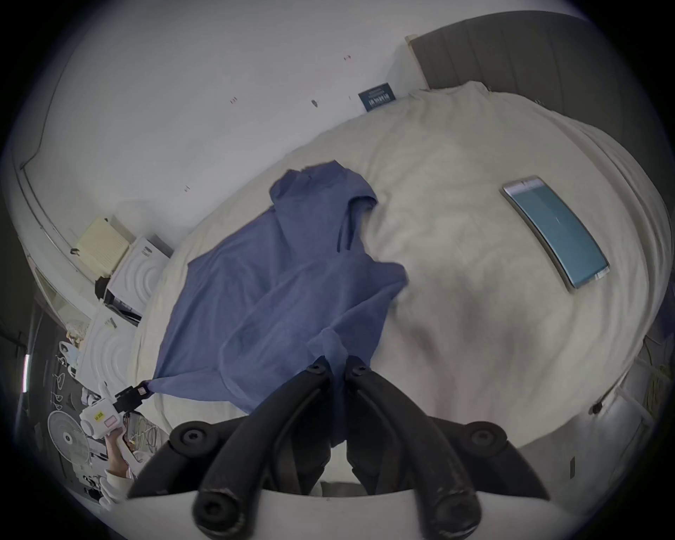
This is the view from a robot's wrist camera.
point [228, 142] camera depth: 88.0 centimetres
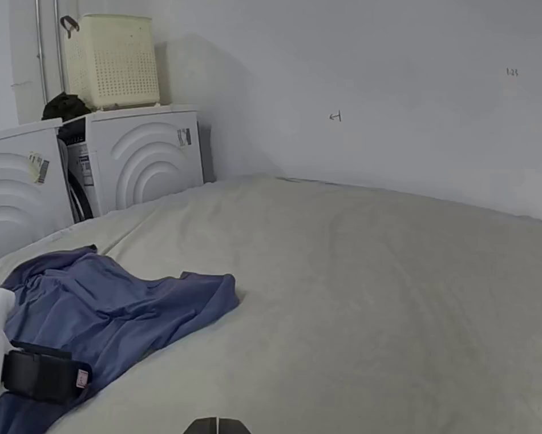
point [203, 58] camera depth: 146.5 centimetres
